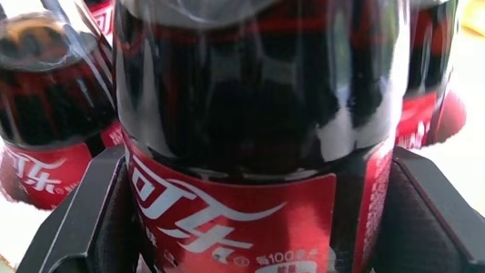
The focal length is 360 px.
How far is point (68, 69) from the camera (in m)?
0.109
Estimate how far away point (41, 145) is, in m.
0.114
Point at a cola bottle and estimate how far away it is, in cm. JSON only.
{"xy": [260, 206], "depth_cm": 5.5}
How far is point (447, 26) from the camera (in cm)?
10.7
